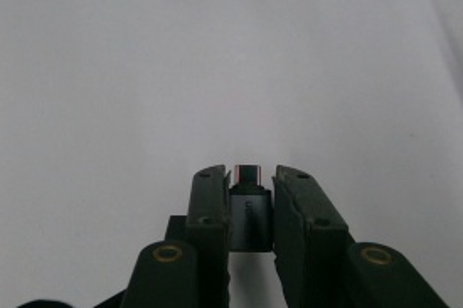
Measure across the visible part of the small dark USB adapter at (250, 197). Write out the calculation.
Real size: about 2.1 cm
Edges: (250, 165), (250, 251)
Size in the image = 251 - 165 = 86 px
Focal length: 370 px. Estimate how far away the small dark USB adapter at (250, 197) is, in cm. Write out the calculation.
Depth = focal length * real size / size in the image = 370 * 2.1 / 86 = 9.0 cm
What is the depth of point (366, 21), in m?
0.153
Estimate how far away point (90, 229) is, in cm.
13.1
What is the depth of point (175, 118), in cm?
14.3
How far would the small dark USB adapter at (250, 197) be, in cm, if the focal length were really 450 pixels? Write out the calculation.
Depth = focal length * real size / size in the image = 450 * 2.1 / 86 = 11.0 cm
